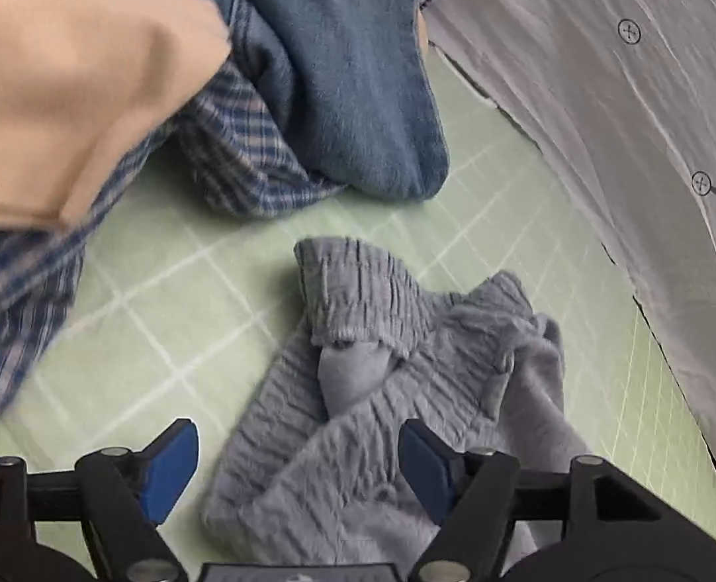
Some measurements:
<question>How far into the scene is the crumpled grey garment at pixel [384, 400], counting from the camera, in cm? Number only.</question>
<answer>19.4</answer>
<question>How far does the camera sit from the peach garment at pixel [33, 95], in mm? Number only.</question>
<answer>99</answer>
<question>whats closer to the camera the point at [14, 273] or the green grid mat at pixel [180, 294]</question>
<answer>point at [14, 273]</answer>
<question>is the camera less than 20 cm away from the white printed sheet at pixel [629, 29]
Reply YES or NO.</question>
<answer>NO.</answer>
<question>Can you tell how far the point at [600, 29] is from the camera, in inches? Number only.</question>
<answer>18.0</answer>
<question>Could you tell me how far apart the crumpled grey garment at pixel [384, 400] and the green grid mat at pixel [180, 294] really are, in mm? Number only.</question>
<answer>95</answer>
